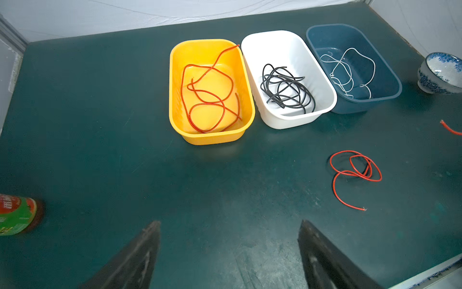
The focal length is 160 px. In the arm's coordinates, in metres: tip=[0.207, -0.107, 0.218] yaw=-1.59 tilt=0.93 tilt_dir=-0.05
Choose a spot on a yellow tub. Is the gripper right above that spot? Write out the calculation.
Yellow tub: pixel (199, 52)
Where the gripper would land: (220, 228)
Gap right in the image: about -0.057 m
Gap up in the image: about 0.369 m
Image right, in the arm's axes = (cos(yaw), sin(yaw)) = (cos(-1.59), sin(-1.59)) = (-0.019, -1.000)
Image up, in the arm's axes = (-sin(yaw), cos(yaw)) = (1.000, -0.019)
Move = gap right * image right + gap up * image up = -0.057 * (-0.019, -1.000) + 0.369 * (1.000, -0.019) = (0.370, 0.050) m
Target = tip + move = (0.207, -0.107) + (0.370, 0.050) = (0.577, -0.057) m
Distance to move = sqrt(0.370^2 + 0.050^2) = 0.373 m
Lined up (within 0.02 m)? 0.373 >= 0.02, so no
